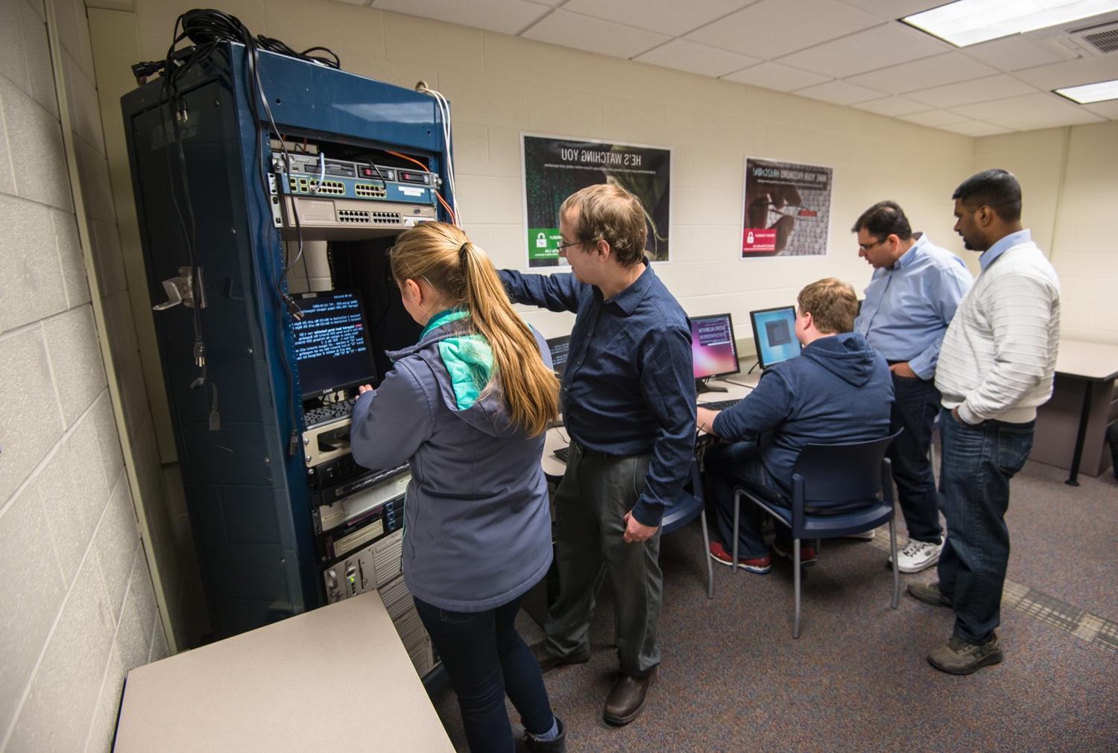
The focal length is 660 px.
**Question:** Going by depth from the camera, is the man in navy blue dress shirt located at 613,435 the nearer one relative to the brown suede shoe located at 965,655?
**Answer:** yep

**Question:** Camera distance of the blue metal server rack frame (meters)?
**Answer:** 1.74 metres

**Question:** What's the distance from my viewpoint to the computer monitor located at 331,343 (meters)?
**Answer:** 2.21 metres

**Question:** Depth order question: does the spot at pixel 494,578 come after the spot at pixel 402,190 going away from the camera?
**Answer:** nope

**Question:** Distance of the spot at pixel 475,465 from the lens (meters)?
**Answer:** 1.63 metres

